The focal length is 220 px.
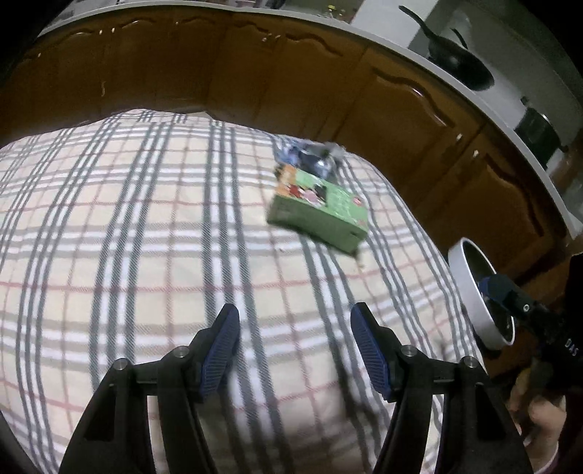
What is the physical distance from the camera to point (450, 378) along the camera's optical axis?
60mm

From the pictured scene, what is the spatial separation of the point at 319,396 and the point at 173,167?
0.227 meters

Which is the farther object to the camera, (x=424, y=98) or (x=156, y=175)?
(x=424, y=98)

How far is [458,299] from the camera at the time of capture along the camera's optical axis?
0.213 meters

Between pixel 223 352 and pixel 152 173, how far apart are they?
17.6cm

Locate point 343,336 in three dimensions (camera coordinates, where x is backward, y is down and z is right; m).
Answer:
(-0.153, 0.066, 0.035)

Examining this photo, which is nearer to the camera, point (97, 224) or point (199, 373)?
point (199, 373)

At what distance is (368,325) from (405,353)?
0.077 feet

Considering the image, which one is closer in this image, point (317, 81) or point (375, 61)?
point (375, 61)

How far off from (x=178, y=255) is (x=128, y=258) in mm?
38

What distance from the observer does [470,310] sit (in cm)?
21.5

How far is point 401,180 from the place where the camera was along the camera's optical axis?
0.637m

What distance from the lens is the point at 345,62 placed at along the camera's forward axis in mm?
578

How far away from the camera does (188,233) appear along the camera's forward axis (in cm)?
15.8

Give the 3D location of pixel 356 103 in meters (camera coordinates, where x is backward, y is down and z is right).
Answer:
(-0.630, -0.462, 0.205)

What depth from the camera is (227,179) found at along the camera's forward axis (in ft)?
0.678

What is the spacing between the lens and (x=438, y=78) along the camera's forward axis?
1.364 feet
